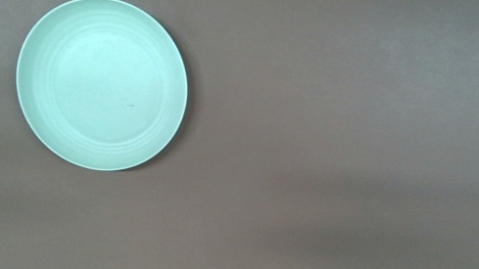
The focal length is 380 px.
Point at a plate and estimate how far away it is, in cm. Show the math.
Location: (101, 77)
Edge pixels: (17, 84), (186, 84)
Span in the image = 186 − 17 = 169 px
Physical span ≈ 22.5 cm
Distance from the camera = focal length × physical span / span in the image = 380 × 22.5 / 169 = 50.6 cm
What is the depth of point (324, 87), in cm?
53.1
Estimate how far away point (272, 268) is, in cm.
59.2
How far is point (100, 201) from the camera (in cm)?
56.3
